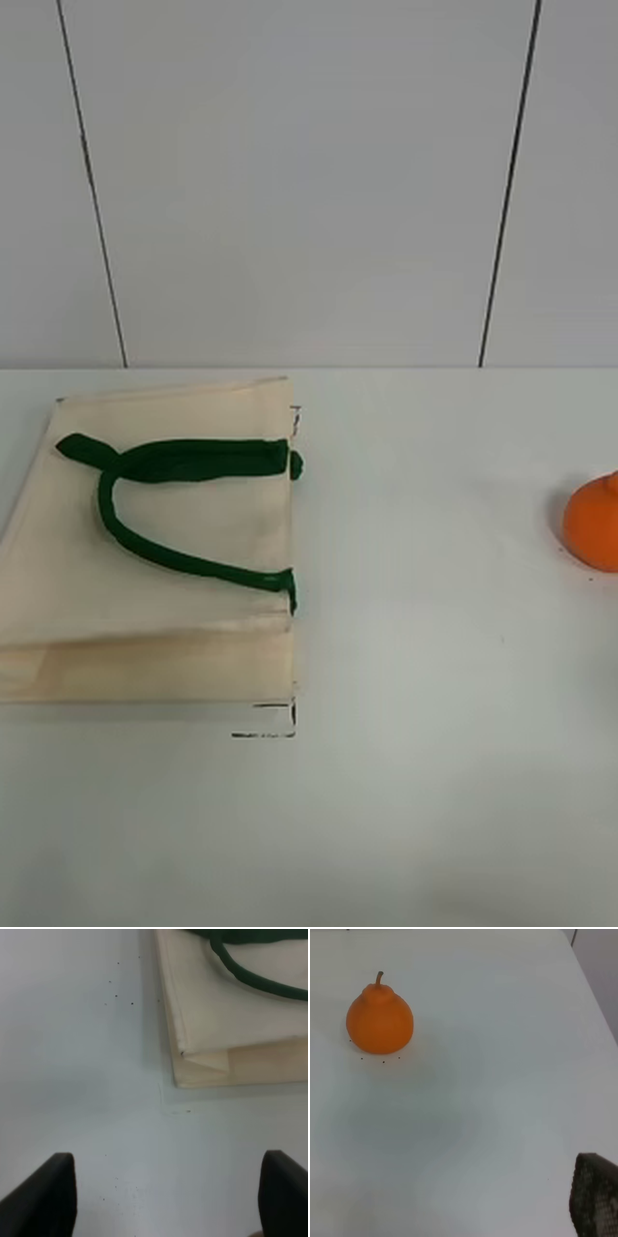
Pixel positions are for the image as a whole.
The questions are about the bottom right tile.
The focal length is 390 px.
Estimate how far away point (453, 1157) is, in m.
0.395
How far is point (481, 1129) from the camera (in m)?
0.418
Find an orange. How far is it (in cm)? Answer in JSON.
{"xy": [380, 1016], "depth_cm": 44.4}
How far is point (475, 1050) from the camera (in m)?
0.497
